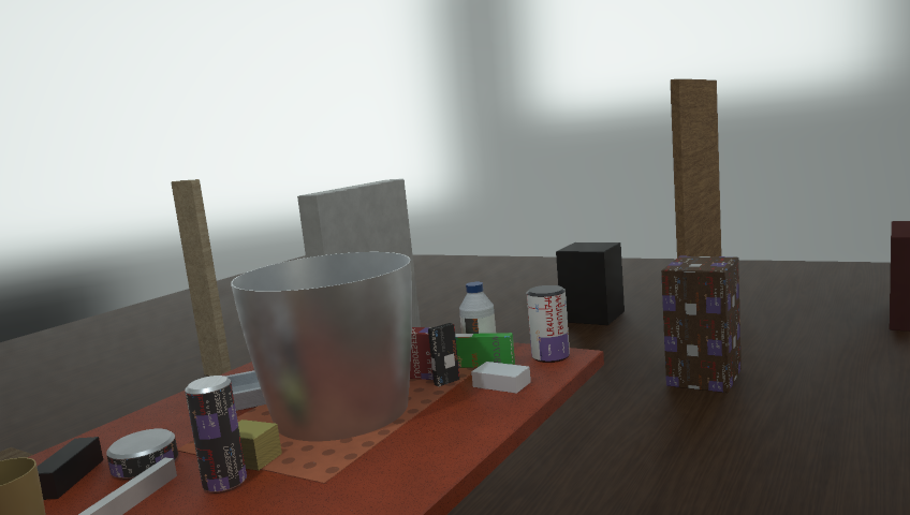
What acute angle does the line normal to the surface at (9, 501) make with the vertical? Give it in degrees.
about 89°

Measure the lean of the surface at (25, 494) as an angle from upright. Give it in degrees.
about 1°

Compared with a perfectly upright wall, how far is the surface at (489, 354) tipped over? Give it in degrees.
about 0°

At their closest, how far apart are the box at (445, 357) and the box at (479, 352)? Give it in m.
about 0.047 metres

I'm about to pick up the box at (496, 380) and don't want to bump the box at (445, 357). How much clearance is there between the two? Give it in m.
about 0.036 metres

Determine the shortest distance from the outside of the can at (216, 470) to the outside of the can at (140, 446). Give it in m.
about 0.084 metres

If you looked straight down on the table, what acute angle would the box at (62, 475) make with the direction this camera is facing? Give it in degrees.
about 4°

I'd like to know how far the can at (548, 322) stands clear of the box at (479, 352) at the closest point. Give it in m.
about 0.034 metres

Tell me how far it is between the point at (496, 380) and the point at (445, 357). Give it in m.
about 0.094 metres

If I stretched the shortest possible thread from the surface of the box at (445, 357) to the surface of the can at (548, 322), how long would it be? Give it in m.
about 0.143 metres

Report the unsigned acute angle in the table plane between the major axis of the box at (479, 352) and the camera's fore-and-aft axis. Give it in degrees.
about 74°

